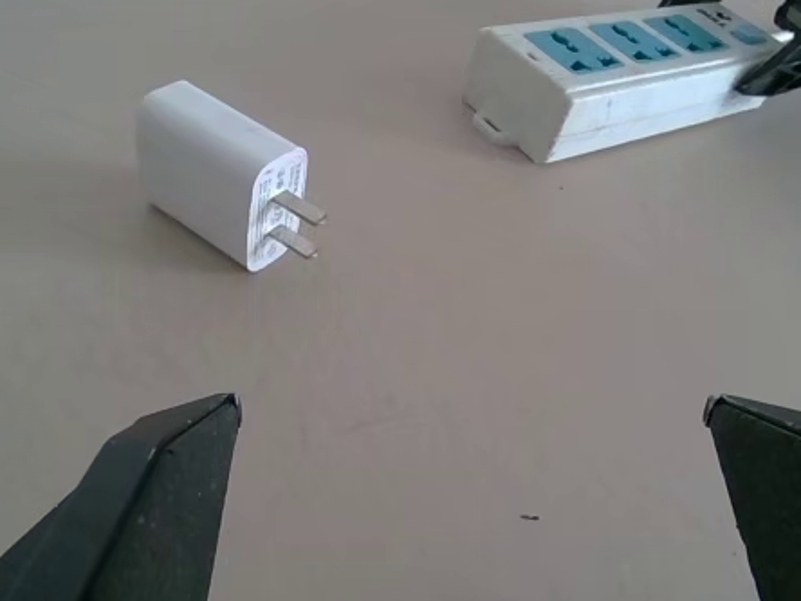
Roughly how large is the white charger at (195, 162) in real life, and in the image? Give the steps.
True size: about 5.4 cm
Opposite edges: (138, 129), (300, 224)
Size in pixels = sqrt((300 - 138)^2 + (224 - 129)^2) = 188 px
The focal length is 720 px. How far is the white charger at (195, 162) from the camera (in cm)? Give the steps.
Depth = focal length * true size / size in pixels = 720 * 5.4 / 188 = 20.7 cm
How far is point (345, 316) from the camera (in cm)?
22.8
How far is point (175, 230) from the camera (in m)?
0.238
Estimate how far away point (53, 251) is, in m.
0.222
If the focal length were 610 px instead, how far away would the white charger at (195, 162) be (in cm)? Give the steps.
Depth = focal length * true size / size in pixels = 610 * 5.4 / 188 = 17.5 cm
